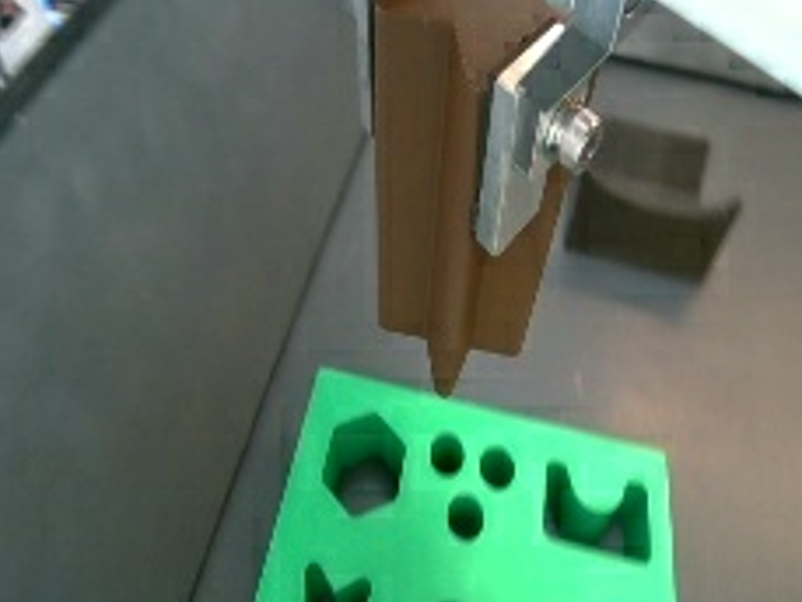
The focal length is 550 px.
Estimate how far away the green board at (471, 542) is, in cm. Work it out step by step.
True size ≈ 23.1 cm
Edges: (274, 542), (670, 542)
Size in pixels = 670 - 274 = 396 px
Depth = focal length * true size / size in pixels = 550 * 23.1 / 396 = 32.1 cm
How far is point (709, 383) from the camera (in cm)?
42.4
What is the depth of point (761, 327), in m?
0.45
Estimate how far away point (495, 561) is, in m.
0.31
